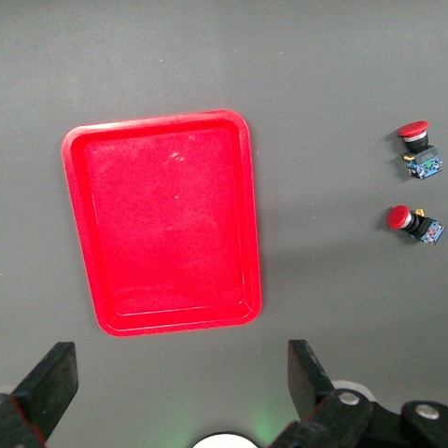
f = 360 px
The range from the camera to the red tray at (161,186) is 54 centimeters.
The estimated width of the red tray at (161,186) is 27 centimeters.
Relative to the camera, the red-capped button at (412,130) sits at a depth of 51 centimeters.
